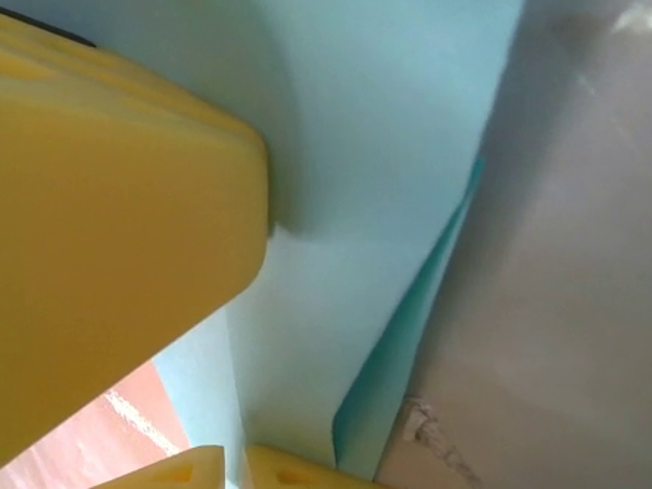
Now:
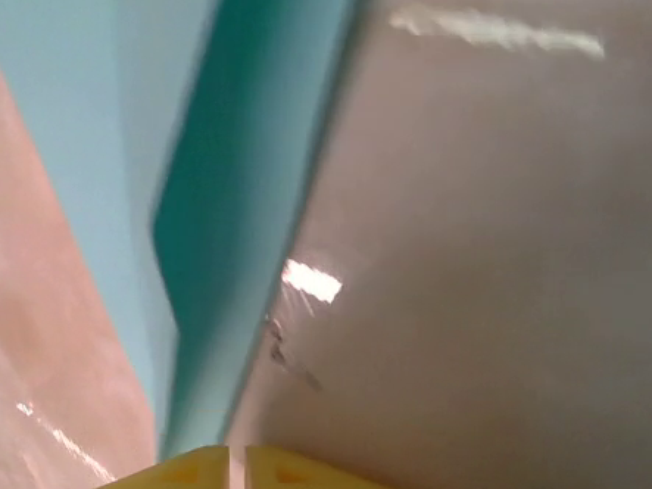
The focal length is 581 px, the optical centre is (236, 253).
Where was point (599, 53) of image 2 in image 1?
out of view
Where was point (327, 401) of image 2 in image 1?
out of view
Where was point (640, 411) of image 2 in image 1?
out of view
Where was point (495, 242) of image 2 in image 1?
out of view
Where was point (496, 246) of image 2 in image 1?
out of view
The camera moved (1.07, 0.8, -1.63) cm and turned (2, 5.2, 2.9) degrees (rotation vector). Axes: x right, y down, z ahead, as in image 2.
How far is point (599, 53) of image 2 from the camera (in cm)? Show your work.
Match in image 1: out of view, so can't triangulate
Depth by eye ≈ 5.2 cm
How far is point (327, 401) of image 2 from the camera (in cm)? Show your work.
Match in image 1: out of view, so can't triangulate
Depth by eye ≈ 8.3 cm
